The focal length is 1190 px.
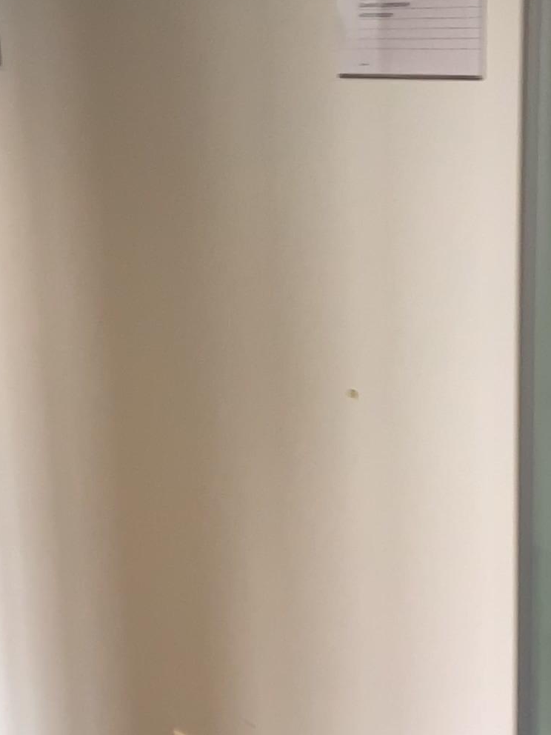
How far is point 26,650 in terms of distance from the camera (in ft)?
7.72

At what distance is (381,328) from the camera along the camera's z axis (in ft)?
5.13

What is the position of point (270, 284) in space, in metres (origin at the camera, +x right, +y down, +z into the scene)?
(-0.01, -0.12, 1.68)

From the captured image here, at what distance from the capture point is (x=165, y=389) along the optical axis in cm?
189

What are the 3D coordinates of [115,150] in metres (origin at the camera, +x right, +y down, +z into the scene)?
(-0.25, -0.34, 1.82)

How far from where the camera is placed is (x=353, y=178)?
1.53m

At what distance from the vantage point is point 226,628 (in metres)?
1.94

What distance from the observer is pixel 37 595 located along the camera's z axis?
2.28 meters

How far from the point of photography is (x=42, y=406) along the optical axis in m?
2.12

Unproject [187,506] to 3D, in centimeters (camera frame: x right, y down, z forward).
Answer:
(-14, 22, 193)

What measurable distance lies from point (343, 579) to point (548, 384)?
46 centimetres

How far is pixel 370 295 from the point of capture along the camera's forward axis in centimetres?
156

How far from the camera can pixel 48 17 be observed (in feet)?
6.03
